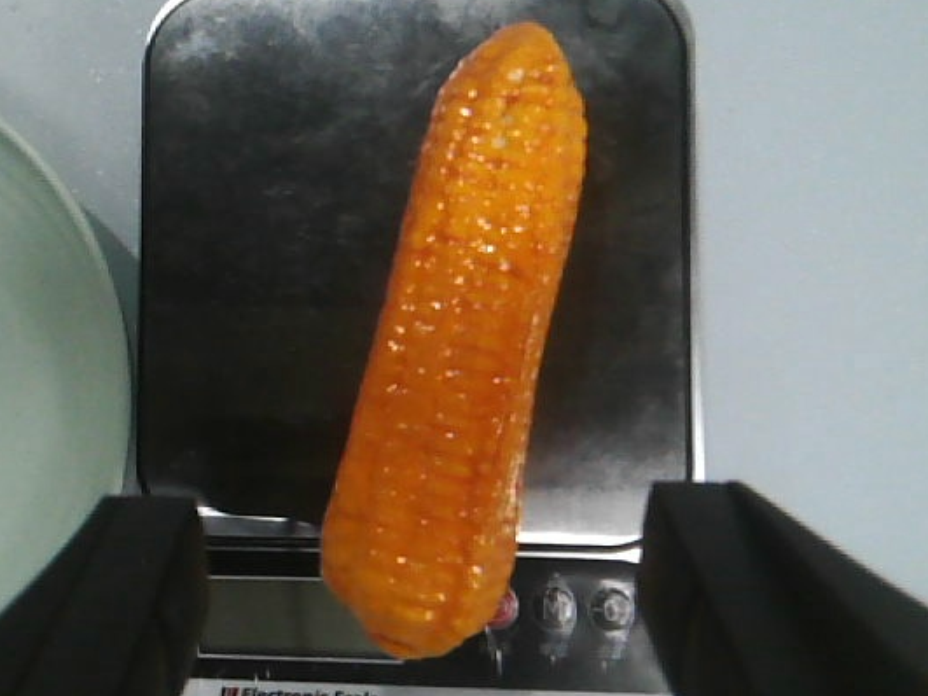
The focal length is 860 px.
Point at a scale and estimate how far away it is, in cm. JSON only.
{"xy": [289, 93], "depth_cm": 21.6}
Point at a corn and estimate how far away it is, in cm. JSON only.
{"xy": [420, 523], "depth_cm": 16.7}
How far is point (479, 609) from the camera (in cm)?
17.0
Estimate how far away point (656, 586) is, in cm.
10.9
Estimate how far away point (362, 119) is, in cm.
21.4
